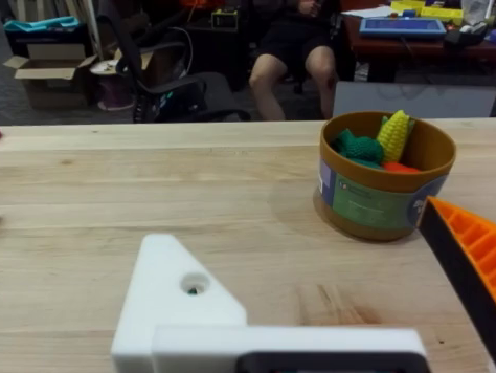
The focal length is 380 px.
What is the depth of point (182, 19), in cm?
289.1
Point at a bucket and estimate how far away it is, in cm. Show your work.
Position in the image: (373, 202)
Edge pixels: (320, 164), (439, 188)
Size in the image = √((439 - 320)² + (188 - 164)²) = 121 px
Real size ≈ 11.8 cm
Distance from the camera = focal length × real size / size in the image = 380 × 11.8 / 121 = 37.1 cm
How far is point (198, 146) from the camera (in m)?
0.601
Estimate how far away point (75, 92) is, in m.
2.821
